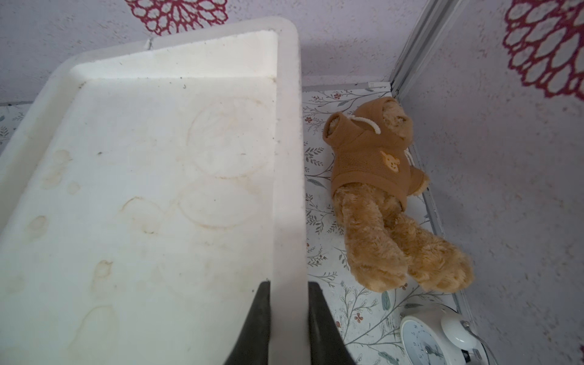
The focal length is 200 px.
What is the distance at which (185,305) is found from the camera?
10.6cm

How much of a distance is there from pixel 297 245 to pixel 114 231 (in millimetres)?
114

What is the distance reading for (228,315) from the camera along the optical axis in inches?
4.07

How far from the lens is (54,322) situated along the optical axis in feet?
0.355

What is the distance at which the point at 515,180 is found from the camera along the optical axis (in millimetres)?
275

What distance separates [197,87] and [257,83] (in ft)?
0.152

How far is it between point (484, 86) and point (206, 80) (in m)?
0.394

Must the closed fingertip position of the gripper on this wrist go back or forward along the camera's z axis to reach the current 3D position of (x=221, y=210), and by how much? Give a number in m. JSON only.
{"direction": "forward", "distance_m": 0.027}

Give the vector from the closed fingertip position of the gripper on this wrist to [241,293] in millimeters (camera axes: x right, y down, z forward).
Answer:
(-26, 5, 11)

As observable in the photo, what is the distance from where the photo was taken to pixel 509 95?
276 millimetres

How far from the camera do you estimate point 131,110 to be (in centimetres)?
15.5

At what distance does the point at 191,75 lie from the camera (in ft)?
0.527

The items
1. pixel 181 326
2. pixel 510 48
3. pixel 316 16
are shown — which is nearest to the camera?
pixel 181 326

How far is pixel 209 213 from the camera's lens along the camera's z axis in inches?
4.82

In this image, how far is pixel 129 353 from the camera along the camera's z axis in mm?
100

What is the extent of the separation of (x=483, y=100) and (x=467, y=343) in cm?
31.2

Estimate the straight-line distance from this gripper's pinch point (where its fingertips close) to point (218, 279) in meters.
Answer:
0.041

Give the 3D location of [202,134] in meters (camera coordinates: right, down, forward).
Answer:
(-0.061, -0.029, 0.142)

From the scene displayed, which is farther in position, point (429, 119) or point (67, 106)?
point (429, 119)

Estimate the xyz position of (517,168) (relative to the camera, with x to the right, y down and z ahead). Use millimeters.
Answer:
(304, -13, 272)

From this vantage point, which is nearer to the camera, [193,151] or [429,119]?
[193,151]

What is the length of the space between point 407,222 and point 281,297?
0.263m

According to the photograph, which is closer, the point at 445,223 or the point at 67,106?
the point at 67,106

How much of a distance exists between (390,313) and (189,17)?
0.578 metres

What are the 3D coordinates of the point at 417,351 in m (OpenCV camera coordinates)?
(0.171, 0.216, 0.274)

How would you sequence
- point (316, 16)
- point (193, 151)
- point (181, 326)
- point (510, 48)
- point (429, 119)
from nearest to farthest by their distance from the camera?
point (181, 326)
point (193, 151)
point (510, 48)
point (316, 16)
point (429, 119)

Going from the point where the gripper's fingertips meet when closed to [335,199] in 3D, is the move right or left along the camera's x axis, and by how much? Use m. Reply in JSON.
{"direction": "right", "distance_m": 0.074}
